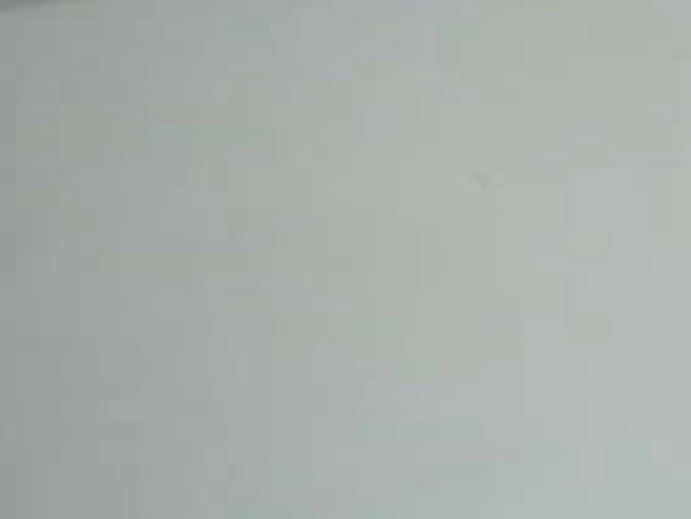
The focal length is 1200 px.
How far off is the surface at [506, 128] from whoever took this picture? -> 43.1 centimeters
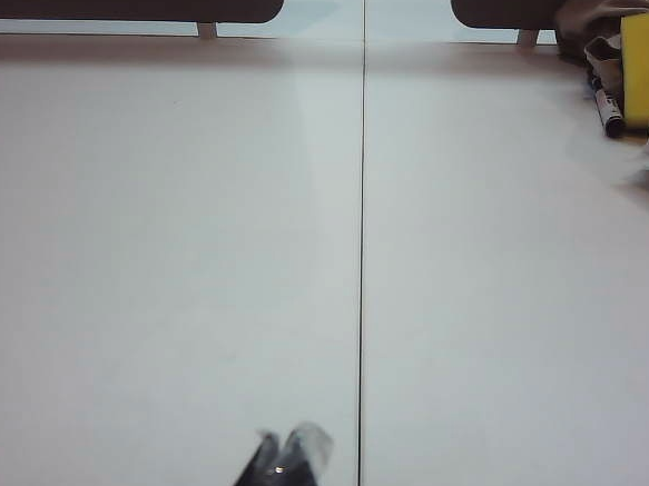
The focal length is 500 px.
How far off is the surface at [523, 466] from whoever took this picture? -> 20.9 centimeters
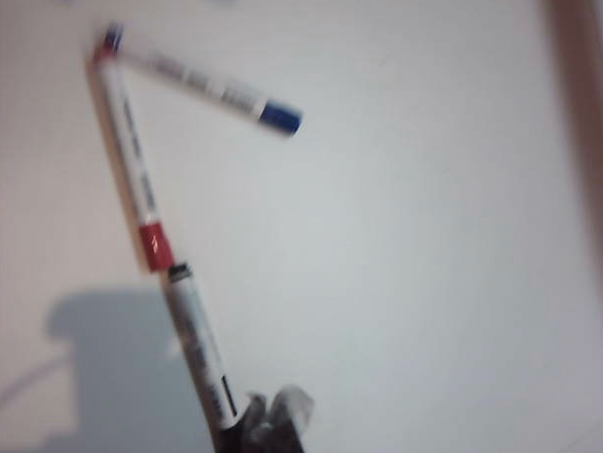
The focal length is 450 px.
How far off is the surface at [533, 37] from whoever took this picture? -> 47.8 centimeters
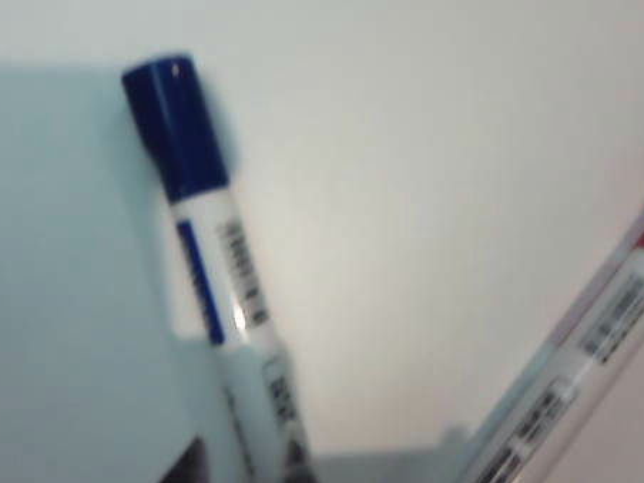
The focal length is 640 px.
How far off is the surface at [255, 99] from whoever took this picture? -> 15.9 centimeters
